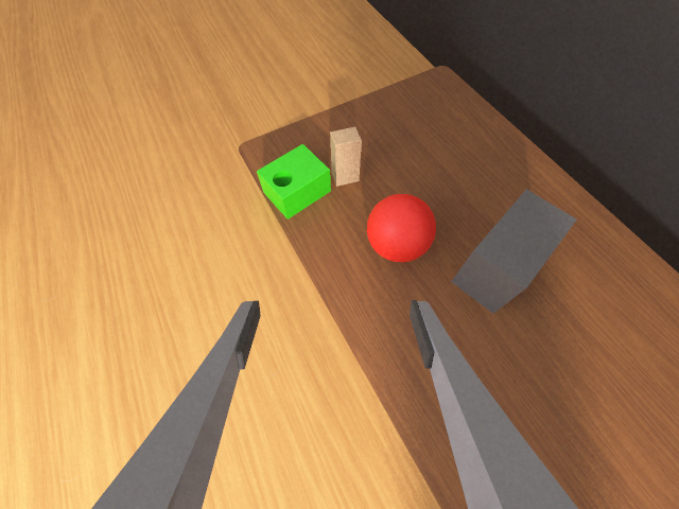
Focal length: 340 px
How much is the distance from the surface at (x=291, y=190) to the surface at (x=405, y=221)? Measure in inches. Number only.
5.4
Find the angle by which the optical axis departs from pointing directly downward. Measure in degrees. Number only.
27
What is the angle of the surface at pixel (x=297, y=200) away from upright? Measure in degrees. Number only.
0
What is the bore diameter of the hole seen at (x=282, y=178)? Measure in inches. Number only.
0.9
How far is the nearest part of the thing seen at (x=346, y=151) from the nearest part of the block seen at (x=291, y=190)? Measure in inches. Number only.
0.4
